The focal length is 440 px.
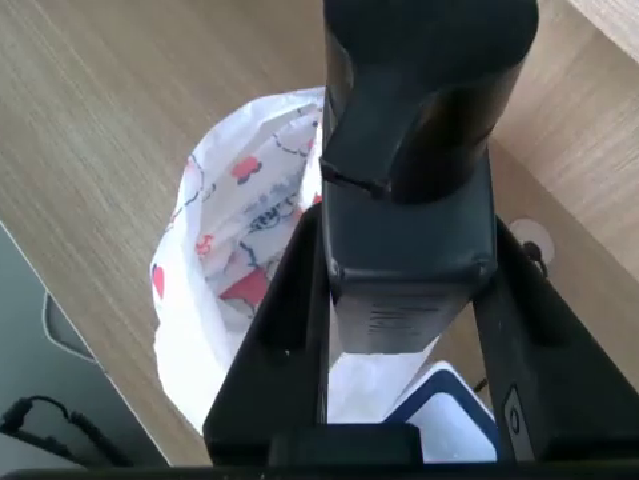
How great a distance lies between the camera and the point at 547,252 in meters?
0.46

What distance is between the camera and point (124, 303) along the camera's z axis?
34.7cm

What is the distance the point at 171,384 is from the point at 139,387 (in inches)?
1.55

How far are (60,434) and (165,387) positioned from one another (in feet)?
2.49

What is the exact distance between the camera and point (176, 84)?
0.44 m

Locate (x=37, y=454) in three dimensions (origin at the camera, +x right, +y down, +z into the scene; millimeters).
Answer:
(-507, 386, 811)

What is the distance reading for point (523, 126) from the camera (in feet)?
1.57

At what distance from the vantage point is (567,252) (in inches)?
18.37

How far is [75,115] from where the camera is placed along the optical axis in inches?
15.97

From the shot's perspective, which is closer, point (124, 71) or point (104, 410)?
point (124, 71)

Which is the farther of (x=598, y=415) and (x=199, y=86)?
(x=199, y=86)

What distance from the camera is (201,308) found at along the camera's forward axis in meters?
0.28

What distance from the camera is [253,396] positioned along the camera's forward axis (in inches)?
2.92

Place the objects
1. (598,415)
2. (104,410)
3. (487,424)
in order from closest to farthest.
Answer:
(598,415) → (487,424) → (104,410)

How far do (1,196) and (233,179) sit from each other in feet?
0.61

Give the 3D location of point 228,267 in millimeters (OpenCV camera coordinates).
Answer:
(-76, 23, 369)

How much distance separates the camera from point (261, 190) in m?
0.38

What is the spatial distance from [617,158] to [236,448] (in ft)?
1.61

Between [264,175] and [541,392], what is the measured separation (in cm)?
32.8

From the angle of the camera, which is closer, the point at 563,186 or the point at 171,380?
the point at 171,380

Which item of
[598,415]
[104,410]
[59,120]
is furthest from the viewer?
[104,410]

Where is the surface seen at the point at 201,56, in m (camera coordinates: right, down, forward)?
(-0.123, -0.193, 0.459)

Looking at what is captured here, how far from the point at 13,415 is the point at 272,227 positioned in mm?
805
